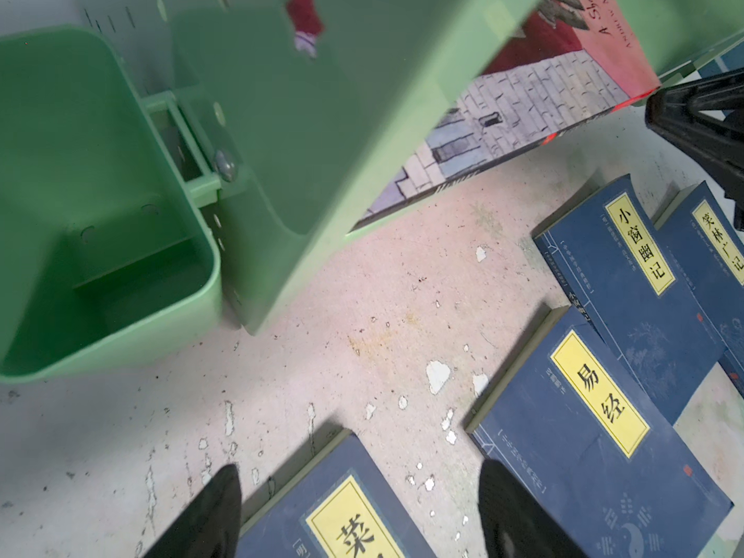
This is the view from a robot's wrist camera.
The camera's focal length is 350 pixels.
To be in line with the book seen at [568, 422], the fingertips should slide 0.15 m right.
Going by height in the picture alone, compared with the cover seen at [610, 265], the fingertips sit lower.
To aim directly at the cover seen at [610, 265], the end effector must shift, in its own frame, down.
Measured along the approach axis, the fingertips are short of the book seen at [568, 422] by 0.12 m.
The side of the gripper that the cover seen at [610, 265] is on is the right.
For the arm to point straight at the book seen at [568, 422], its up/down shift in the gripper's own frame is 0.12 m down.
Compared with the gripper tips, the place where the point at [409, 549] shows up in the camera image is lower.
